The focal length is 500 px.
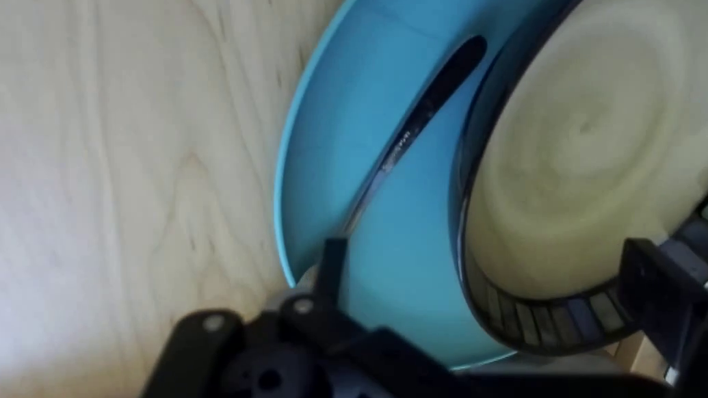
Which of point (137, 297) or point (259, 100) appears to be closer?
point (259, 100)

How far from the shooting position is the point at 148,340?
0.720 ft

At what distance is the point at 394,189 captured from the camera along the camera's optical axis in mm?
220

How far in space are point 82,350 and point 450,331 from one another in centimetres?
17.6

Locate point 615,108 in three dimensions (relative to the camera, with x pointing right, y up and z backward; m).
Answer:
(0.125, 0.044, -0.233)

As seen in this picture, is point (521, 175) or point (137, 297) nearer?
point (137, 297)

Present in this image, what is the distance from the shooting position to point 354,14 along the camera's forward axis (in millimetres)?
170

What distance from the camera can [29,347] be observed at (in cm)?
20.2

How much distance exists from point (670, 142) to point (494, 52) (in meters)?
0.121

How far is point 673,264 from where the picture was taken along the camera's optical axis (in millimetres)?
130

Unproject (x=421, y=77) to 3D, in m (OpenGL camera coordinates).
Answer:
(0.027, 0.048, -0.196)

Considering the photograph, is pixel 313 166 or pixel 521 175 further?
pixel 521 175

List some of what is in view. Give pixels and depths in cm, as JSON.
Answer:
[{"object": "black bowl", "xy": [581, 321], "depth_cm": 24.3}, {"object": "light blue plate", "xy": [403, 256], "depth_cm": 24.3}, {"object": "dark-handled utensil", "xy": [416, 123], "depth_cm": 20.3}]

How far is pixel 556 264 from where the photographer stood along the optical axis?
25.2cm

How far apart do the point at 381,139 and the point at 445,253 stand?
0.078 meters

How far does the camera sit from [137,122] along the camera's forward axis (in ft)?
0.559

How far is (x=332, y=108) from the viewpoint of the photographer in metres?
0.187

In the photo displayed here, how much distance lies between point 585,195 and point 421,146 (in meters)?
0.101
